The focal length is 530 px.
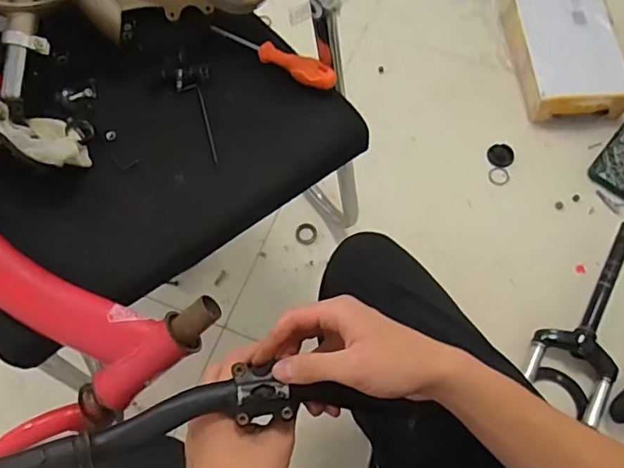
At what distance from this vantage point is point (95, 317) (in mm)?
524

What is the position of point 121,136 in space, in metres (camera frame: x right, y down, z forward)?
(-0.230, -0.117, 0.637)

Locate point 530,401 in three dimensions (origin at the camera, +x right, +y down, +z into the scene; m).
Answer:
(0.150, 0.115, 0.364)

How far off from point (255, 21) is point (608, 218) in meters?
0.807

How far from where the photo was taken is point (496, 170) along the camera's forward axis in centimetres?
112.6

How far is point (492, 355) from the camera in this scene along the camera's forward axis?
19.76 inches

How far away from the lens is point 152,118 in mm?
642

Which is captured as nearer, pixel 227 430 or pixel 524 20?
pixel 227 430

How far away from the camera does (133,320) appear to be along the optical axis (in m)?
0.524

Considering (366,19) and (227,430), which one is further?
(366,19)

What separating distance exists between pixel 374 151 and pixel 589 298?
0.511 m

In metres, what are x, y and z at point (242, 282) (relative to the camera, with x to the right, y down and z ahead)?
(-0.139, 0.096, 1.048)

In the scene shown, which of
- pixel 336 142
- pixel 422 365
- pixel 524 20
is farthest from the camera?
pixel 524 20

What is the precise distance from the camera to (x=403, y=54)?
4.061ft

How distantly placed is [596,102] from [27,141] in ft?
3.462

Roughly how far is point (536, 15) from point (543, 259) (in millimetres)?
586

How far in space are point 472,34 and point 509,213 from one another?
0.466 metres

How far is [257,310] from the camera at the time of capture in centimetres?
104.2

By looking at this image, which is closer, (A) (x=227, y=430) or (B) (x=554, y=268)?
(A) (x=227, y=430)

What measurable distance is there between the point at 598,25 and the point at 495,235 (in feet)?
1.755

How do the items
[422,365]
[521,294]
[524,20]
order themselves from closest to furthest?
[422,365], [521,294], [524,20]

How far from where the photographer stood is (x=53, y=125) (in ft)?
2.091

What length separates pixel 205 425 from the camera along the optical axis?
395 mm
